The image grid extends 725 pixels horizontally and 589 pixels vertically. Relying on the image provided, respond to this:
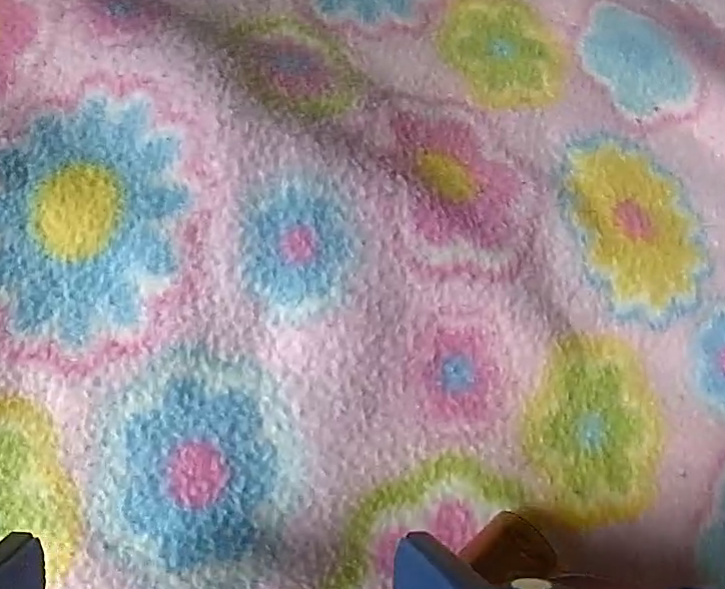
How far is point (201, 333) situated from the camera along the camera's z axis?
19.3cm

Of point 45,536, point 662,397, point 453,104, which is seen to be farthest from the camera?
point 453,104

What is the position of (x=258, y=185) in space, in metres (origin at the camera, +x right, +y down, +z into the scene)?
(-0.027, -0.029, 0.199)

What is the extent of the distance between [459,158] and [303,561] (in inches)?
5.14

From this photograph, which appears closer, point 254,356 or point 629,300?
point 254,356

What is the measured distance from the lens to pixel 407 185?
0.214 m

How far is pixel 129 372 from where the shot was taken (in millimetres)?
186

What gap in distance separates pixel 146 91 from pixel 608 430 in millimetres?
166

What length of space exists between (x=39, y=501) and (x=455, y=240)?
0.436 ft

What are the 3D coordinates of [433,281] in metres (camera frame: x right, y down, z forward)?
(0.020, -0.004, 0.207)

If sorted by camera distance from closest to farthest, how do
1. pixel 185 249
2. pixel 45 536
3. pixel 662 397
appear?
pixel 45 536 < pixel 185 249 < pixel 662 397

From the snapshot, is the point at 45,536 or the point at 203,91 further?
the point at 203,91

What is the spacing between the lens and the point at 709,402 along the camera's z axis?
219mm

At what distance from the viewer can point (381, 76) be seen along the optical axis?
0.243 meters

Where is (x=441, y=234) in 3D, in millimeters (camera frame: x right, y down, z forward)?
(22, -17, 211)

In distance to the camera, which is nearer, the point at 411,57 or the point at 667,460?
the point at 667,460

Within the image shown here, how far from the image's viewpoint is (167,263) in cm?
19.3

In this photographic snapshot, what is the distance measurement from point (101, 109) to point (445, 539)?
0.155m

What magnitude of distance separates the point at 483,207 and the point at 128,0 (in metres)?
0.127

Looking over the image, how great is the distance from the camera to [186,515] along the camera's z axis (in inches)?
6.94

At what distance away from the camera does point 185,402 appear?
0.186 m

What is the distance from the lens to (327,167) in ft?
0.677

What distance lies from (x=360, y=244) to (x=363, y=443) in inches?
2.08
